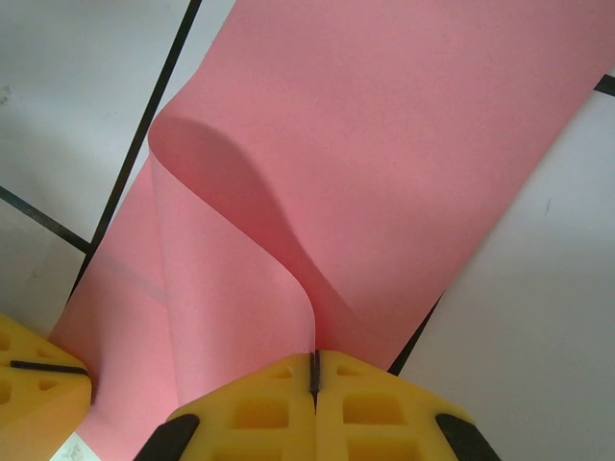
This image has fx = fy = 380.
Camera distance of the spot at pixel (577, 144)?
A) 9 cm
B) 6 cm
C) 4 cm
A
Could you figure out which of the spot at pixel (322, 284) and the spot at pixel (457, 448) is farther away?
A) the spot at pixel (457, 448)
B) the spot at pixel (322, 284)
B
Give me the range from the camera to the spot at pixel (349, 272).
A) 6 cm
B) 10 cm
B
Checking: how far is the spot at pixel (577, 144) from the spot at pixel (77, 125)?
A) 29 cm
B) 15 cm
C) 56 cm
B
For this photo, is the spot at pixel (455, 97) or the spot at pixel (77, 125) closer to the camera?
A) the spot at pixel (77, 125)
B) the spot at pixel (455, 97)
B
